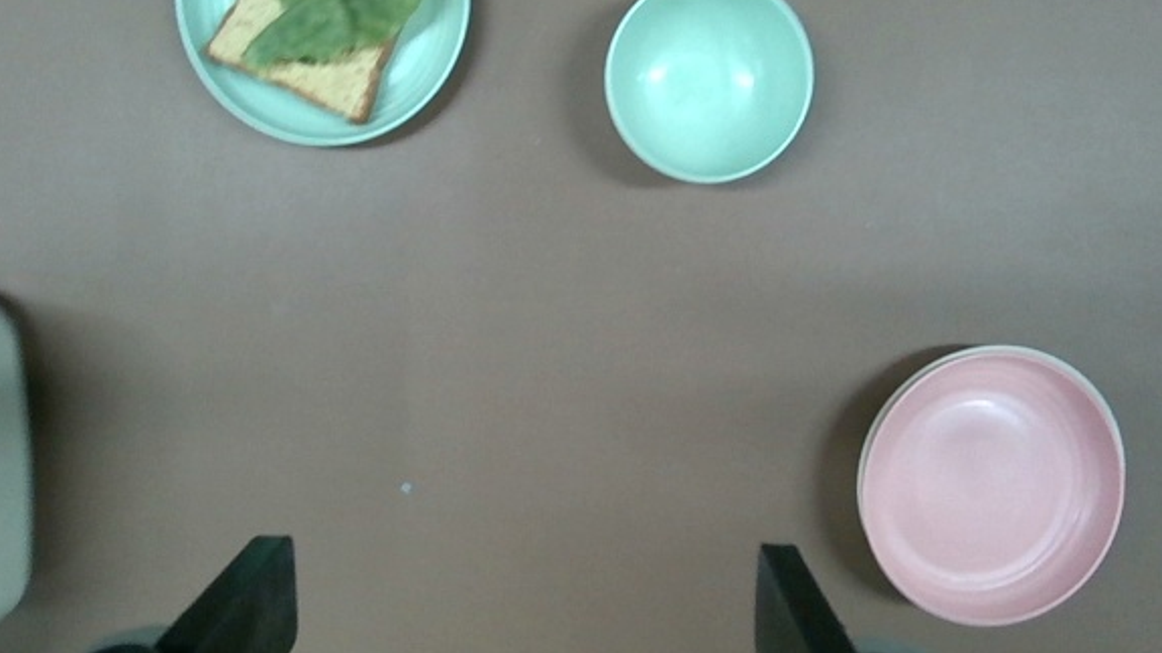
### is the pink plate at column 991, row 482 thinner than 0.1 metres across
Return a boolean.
false

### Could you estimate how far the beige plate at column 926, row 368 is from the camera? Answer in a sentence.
It's about 0.552 metres away.

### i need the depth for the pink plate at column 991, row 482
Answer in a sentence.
I'd say 0.570 metres.

